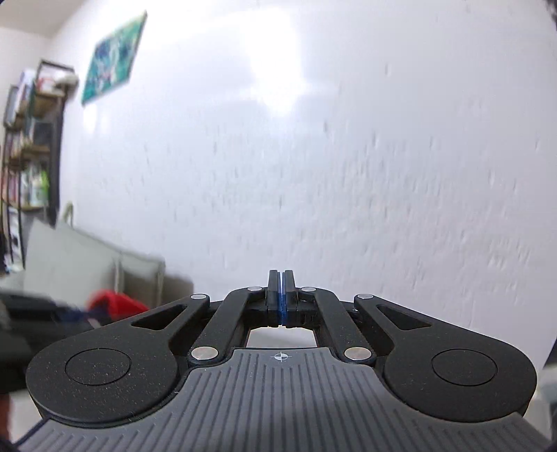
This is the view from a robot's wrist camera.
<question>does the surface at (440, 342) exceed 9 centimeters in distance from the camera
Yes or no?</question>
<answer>no</answer>
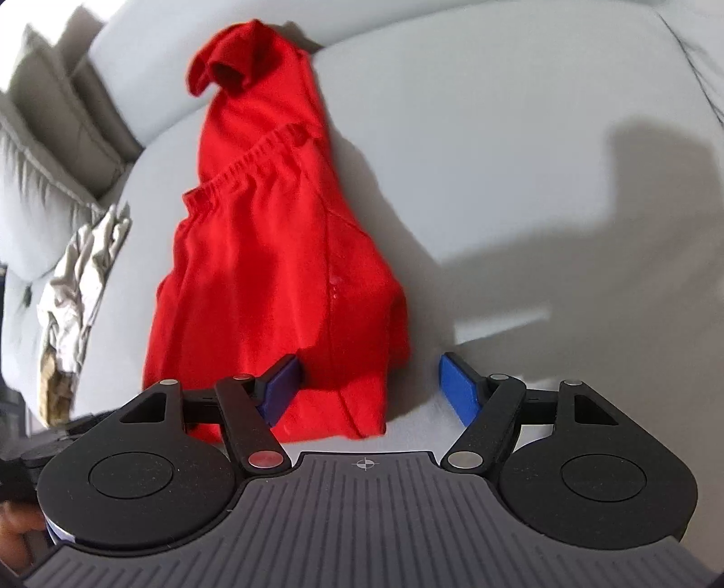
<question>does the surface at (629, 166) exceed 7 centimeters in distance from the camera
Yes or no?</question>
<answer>yes</answer>
